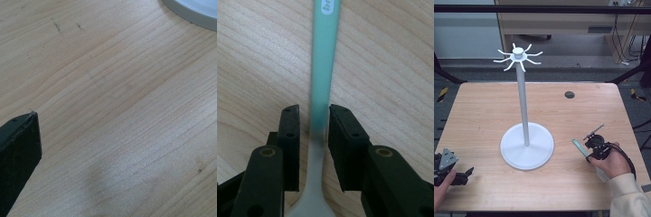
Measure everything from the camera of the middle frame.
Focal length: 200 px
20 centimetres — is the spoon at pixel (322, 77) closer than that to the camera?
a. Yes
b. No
a.
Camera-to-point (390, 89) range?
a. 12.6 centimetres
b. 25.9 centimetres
a.
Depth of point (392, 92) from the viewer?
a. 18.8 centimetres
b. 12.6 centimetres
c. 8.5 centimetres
b.
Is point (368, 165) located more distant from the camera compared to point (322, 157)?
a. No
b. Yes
a.
